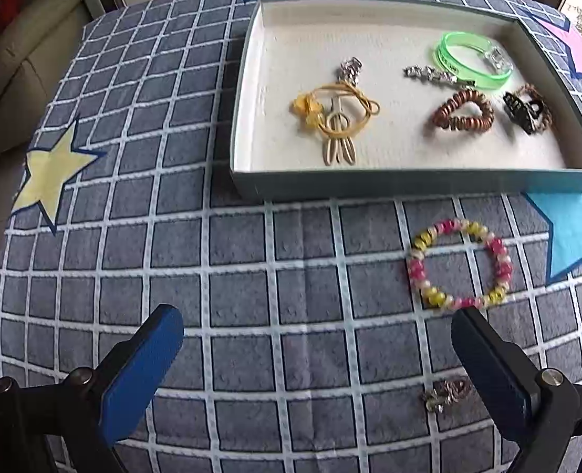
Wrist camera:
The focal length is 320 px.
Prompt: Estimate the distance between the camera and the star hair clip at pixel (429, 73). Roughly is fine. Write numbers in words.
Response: twenty-three centimetres

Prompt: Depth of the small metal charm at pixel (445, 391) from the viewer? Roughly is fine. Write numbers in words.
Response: sixteen centimetres

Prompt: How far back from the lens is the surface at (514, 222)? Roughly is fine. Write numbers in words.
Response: nineteen centimetres

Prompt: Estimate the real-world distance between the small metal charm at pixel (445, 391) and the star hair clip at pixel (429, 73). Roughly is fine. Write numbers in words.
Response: twenty-four centimetres

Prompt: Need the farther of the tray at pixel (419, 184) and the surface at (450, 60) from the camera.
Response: the surface at (450, 60)

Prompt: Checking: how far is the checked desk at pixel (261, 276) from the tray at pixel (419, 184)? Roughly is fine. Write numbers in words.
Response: eleven centimetres

